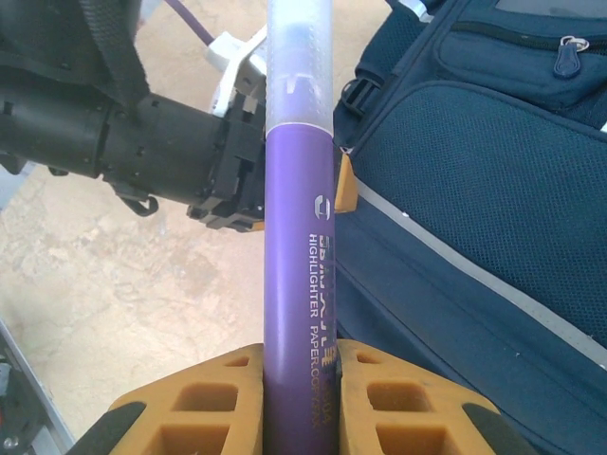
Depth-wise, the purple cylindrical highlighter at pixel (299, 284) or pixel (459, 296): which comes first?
purple cylindrical highlighter at pixel (299, 284)
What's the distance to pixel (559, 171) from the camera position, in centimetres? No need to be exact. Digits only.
21
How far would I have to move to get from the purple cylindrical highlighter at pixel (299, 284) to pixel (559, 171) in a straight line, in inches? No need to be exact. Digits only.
8
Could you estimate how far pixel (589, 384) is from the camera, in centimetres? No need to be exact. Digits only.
17
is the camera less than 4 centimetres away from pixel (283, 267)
No.
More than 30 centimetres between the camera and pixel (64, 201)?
Yes.
